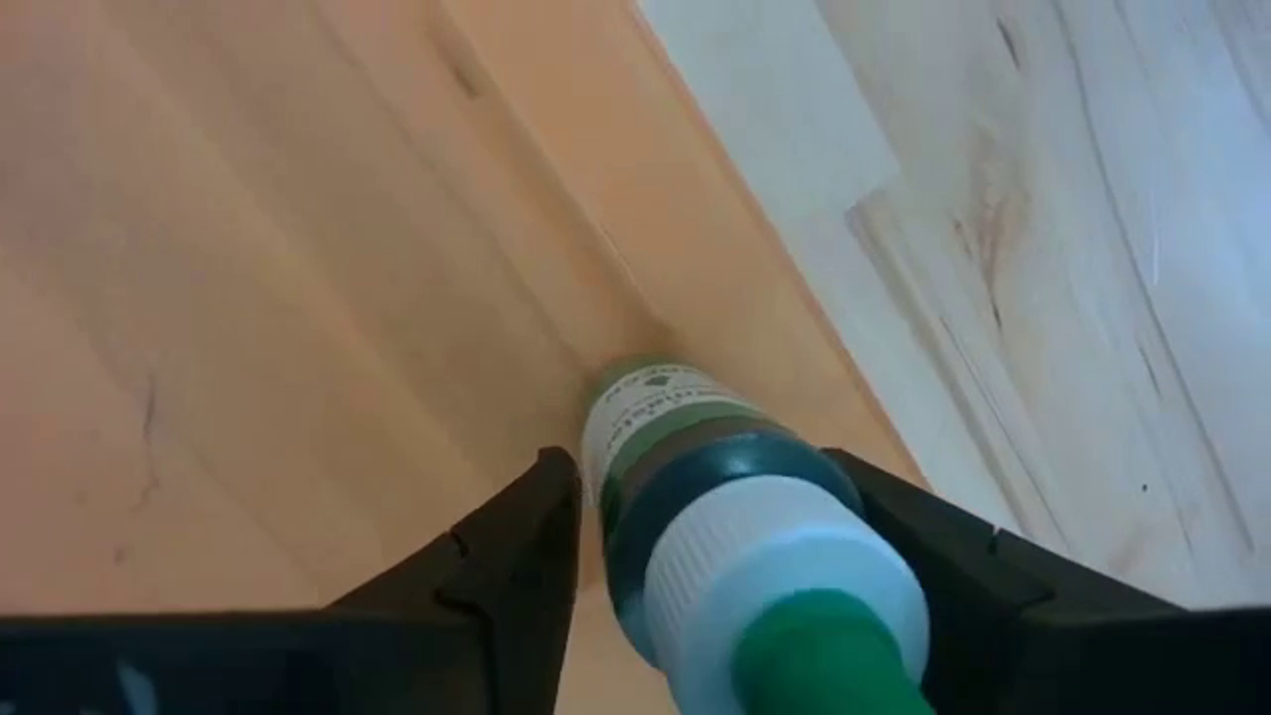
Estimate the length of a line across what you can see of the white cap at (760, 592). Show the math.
Physical size ≈ 2.8 cm
Endpoints: (642, 615), (905, 565)
Apparent size = √((905 − 642)² + (615 − 565)²) = 268 px
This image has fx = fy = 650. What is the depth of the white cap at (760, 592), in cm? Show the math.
Distance from the camera = focal length × physical size ÷ apparent size = 650 × 2.8 ÷ 268 = 6.8 cm
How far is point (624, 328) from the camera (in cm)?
15.6
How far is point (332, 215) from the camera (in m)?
0.137
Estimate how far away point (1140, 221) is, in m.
0.190
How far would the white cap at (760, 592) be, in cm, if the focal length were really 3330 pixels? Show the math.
Distance from the camera = focal length × physical size ÷ apparent size = 3330 × 2.8 ÷ 268 = 34.8 cm
